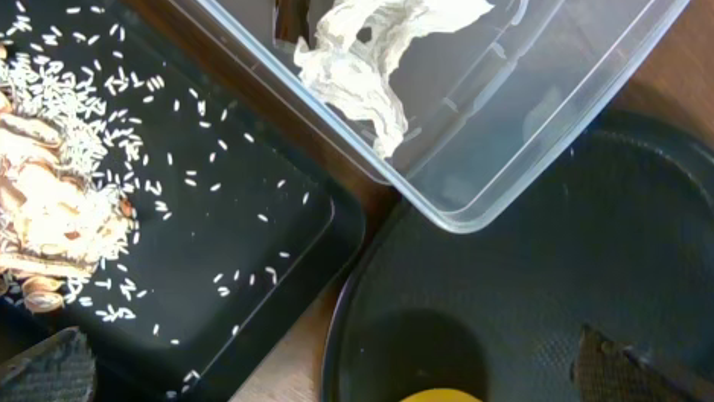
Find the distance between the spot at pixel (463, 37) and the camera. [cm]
31.4 cm

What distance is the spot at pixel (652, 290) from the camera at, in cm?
39.0 cm

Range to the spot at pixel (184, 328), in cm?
30.8 cm

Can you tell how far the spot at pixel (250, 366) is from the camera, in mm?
298 mm

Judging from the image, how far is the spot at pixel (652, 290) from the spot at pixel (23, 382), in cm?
42.3 cm

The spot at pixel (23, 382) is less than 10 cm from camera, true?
Yes

